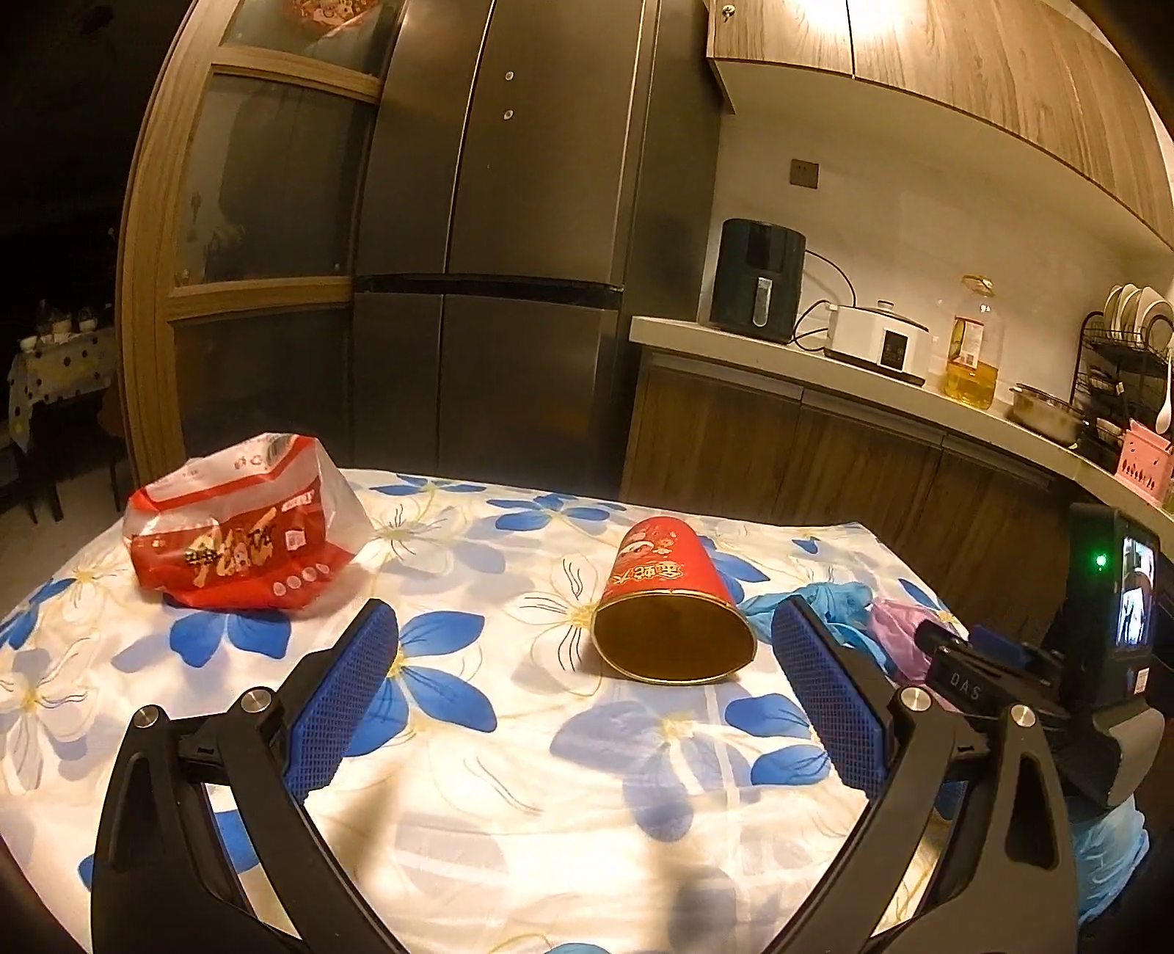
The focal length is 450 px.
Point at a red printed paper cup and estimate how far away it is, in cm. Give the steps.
Pixel: (666, 624)
Endpoints: (597, 650), (720, 578)
Size in the image = sqrt((720 - 597)^2 + (650 - 578)^2) = 143 px
Actual size ≈ 6.8 cm
Distance = focal length * actual size / size in the image = 450 * 6.8 / 143 = 21.4 cm
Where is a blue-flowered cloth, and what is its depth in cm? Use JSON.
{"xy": [515, 800], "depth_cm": 13.9}
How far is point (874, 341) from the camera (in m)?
0.821
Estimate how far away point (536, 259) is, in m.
0.736
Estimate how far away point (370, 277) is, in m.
0.939
